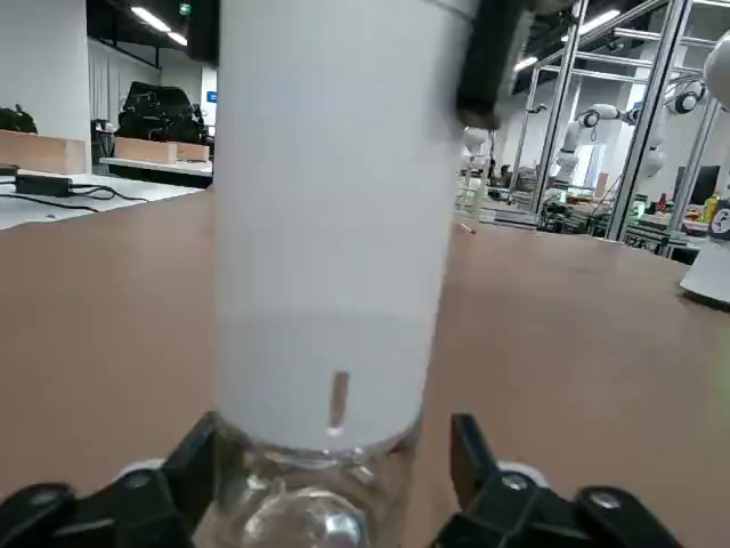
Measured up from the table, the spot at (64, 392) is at zero centimetres.
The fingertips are five centimetres off the table.
